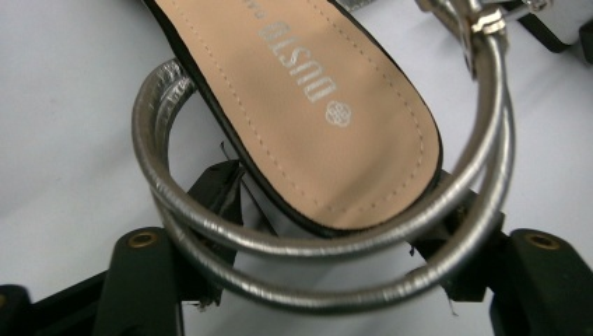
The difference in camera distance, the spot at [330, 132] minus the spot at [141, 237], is 23 millimetres.
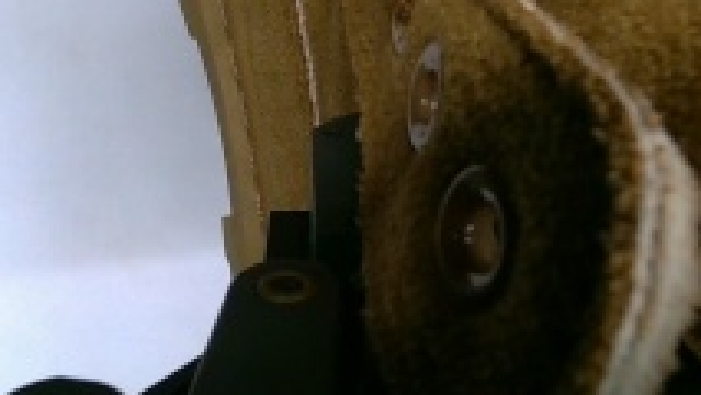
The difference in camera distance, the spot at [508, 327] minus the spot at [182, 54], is -259 millimetres.
